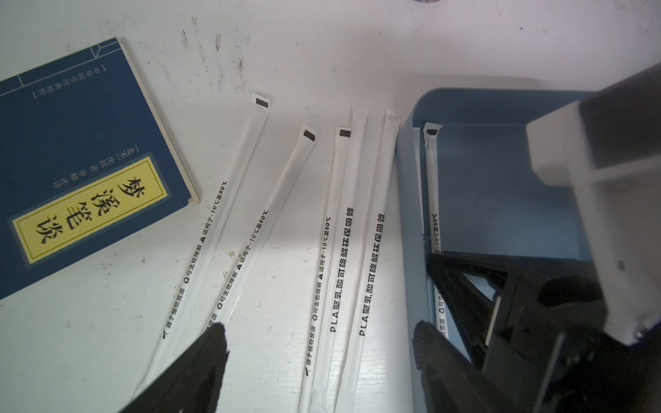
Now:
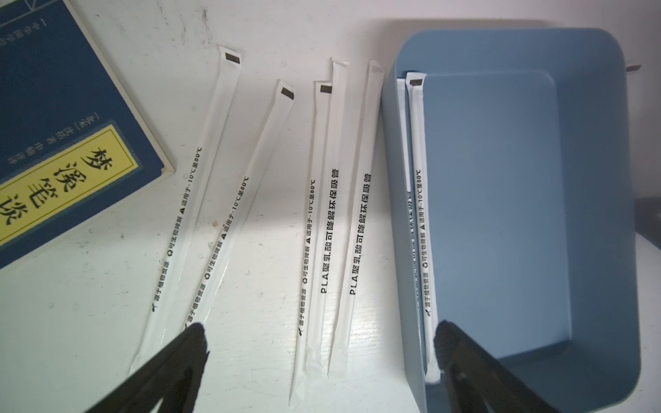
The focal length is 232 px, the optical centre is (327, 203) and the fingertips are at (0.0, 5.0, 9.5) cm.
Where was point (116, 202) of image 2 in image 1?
[143, 228]
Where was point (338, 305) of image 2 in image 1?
[346, 345]
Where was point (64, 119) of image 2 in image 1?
[108, 150]
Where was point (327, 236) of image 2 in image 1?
[339, 273]
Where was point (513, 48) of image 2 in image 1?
[523, 107]
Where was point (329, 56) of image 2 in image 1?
[349, 104]
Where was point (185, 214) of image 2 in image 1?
[204, 242]
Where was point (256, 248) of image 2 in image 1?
[268, 281]
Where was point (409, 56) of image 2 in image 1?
[426, 108]
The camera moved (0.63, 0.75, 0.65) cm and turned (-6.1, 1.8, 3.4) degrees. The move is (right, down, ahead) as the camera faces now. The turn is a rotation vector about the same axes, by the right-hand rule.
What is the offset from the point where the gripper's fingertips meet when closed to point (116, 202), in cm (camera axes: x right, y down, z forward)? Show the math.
Match in image 1: (143, 228)
Lens distortion: small
Without the rotation = (143, 228) rotated by (6.1, -1.8, -3.4) degrees = (134, 215)
Parallax in x = 134 - 116 = 18 px
Pixels from centre = 134 - 327 = -193 px
Depth = (focal length × move right - pixels from centre × move ahead) / parallax = (232 × 0.63 - (-193) × 0.65) / 18 = (146.16 - (-125.45)) / 18 = 271.61 / 18 = 15.1 cm
Right of the camera = (x - centre x) × depth / focal length = (116 - 327) × 15.1 / 232 = -13.7 cm
Down from the camera = (y - centre y) × depth / focal length = (202 - 203) × 15.1 / 232 = -0.1 cm
Offset = (right, down, depth) - fingertips = (-13.7, -0.1, 15.1) - (0.0, 5.0, 9.5) = (-13.7, -5.1, 5.6) cm
Between the fingers? no
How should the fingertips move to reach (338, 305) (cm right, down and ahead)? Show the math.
Match in image 1: (346, 345)
Lens distortion: small
Without the rotation = (346, 345) rotated by (6.1, -1.8, -3.4) degrees = (345, 312)
Parallax in x = 345 - 338 = 7 px, too small to triangulate
Depth by eye ≈ 18.5 cm
Right of the camera ≈ 0.9 cm
Down from the camera ≈ 7.6 cm
Offset = (right, down, depth) - fingertips = (0.9, 7.6, 18.5) - (0.0, 5.0, 9.5) = (0.9, 2.6, 9.0) cm
Between the fingers? no
